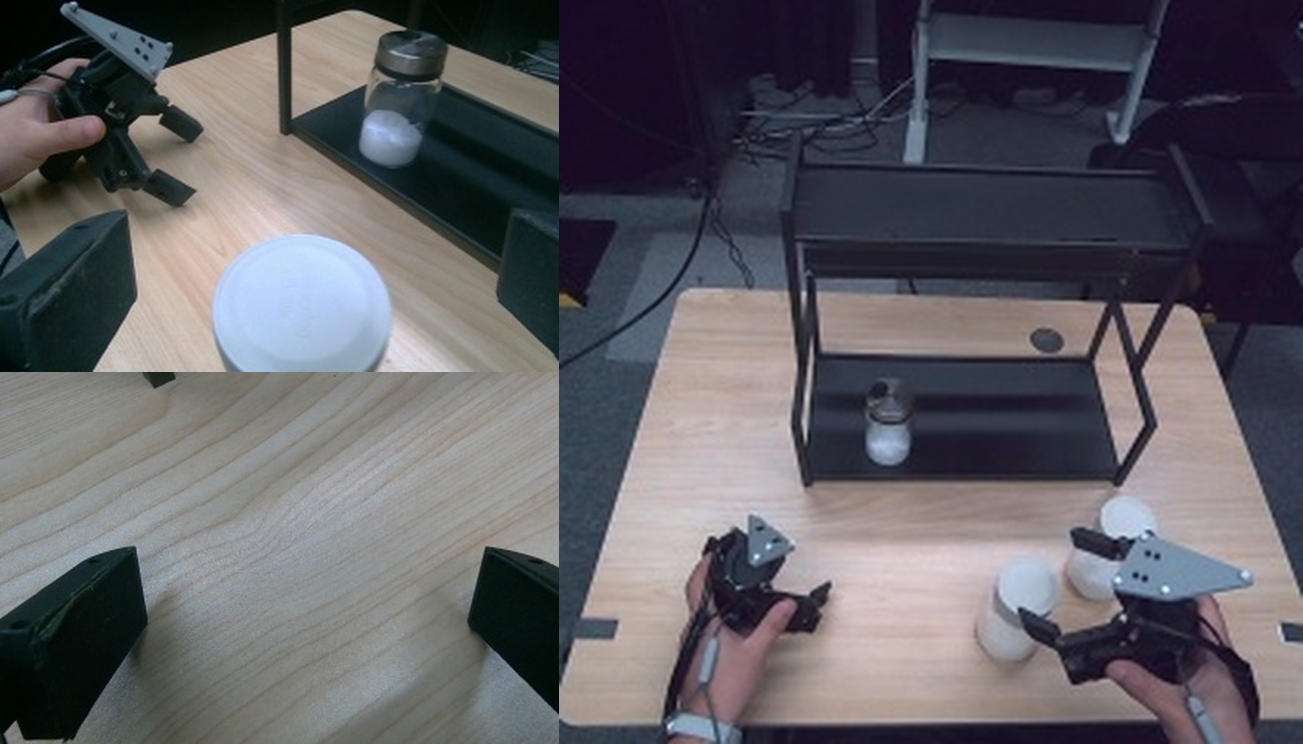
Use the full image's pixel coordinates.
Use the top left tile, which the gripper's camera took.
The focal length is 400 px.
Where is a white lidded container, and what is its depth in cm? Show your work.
Location: (303, 321)
Endpoints: (213, 325), (391, 325)
Size in pixels = 391 - 213 = 178 px
Actual size ≈ 5.1 cm
Depth = focal length * actual size / size in pixels = 400 * 5.1 / 178 = 11.5 cm
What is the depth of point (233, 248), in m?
0.306
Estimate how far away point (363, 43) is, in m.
0.581
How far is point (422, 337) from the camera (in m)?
0.252
